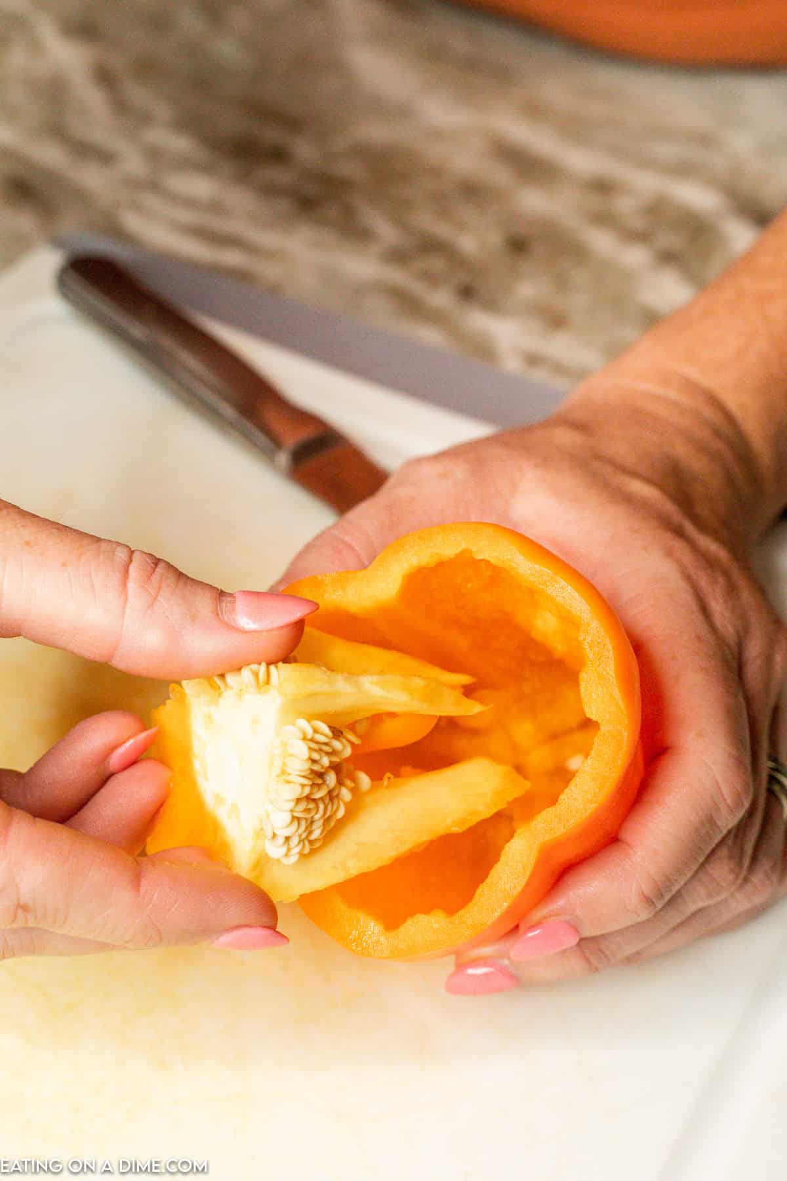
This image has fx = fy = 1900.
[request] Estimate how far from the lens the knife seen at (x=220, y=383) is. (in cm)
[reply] 48.8cm
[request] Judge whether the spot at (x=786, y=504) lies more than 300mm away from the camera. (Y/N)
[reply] Y
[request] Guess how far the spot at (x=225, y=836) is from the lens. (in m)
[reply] 0.348m
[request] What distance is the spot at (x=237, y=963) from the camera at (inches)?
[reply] 15.2in
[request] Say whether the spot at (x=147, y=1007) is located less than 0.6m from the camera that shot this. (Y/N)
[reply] Y
